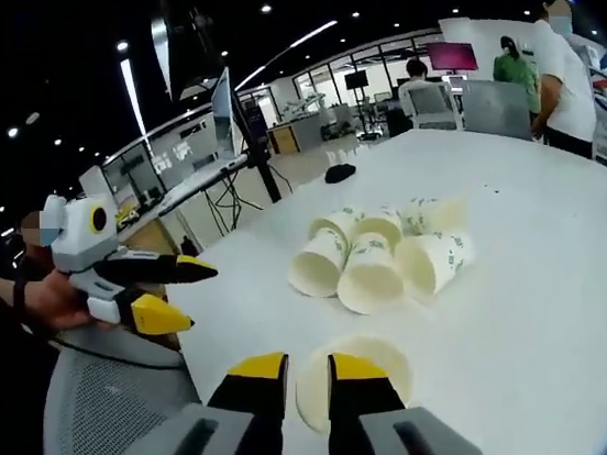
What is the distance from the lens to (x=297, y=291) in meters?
0.321

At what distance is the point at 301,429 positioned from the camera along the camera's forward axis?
15.4 centimetres

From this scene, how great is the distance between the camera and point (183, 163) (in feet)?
17.575

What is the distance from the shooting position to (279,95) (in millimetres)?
5324

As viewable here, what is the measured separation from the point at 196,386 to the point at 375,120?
4.783m

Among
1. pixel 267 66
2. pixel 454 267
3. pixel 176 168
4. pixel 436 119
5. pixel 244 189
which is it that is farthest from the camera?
pixel 176 168

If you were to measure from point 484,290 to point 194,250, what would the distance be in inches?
79.97

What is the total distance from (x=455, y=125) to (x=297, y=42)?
3.567 metres

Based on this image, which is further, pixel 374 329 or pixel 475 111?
pixel 475 111

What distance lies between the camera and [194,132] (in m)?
5.276

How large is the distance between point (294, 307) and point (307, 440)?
6.97 inches

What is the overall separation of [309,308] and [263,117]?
6.127m

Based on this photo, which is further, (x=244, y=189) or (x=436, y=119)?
(x=244, y=189)

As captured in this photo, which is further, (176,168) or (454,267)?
(176,168)

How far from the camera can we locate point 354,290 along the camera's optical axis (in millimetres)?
244

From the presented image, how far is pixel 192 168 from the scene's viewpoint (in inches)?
217.01

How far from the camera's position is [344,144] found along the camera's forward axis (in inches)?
164.01

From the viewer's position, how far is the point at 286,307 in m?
0.302

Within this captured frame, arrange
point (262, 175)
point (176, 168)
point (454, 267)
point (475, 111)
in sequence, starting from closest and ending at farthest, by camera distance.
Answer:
1. point (454, 267)
2. point (262, 175)
3. point (475, 111)
4. point (176, 168)

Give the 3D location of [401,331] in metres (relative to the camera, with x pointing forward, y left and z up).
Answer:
(0.213, -0.105, -0.110)

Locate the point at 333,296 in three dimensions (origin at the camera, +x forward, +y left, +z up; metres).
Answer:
(0.292, -0.040, -0.090)

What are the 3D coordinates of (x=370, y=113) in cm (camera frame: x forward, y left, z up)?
(410.4, -131.6, 229.9)

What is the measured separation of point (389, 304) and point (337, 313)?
0.065 m
